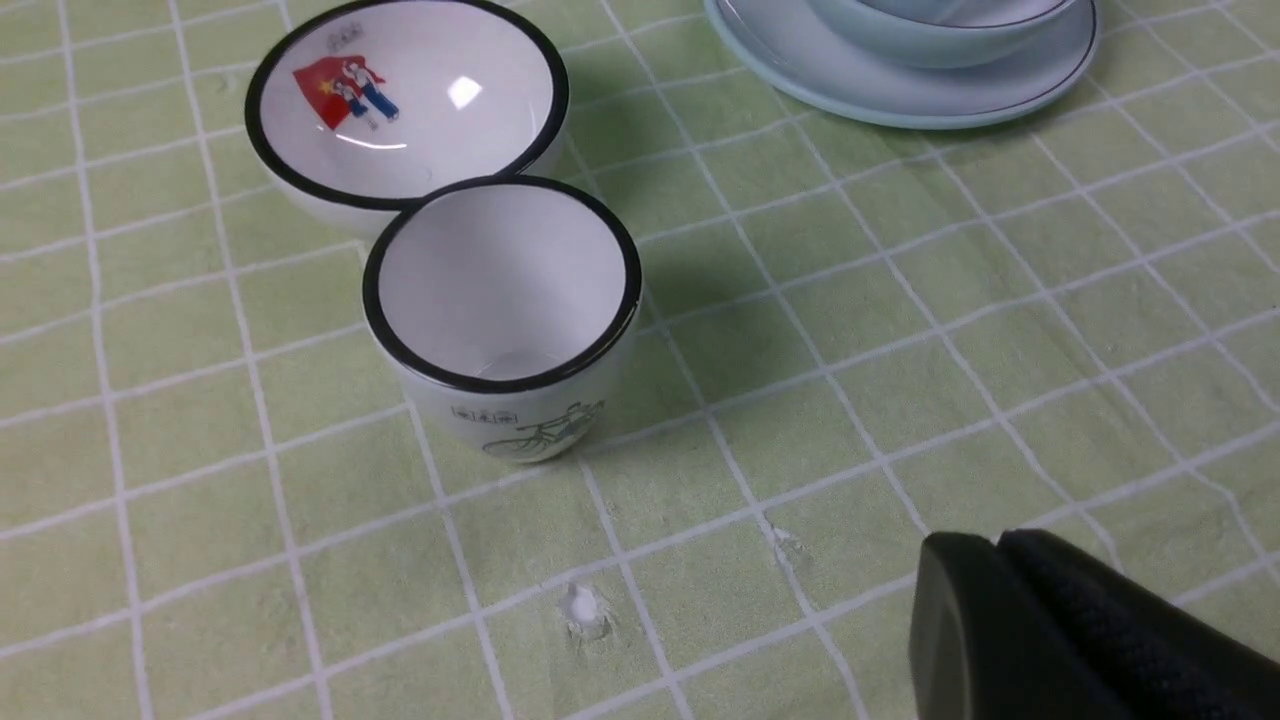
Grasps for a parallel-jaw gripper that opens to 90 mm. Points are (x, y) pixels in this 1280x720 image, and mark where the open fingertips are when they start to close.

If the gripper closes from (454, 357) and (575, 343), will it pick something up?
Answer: No

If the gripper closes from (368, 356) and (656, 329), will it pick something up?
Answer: Yes

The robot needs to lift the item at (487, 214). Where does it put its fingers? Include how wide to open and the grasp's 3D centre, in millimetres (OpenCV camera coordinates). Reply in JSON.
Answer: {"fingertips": [[367, 374], [656, 327]], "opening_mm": 90, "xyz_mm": [-40, -6, 281]}

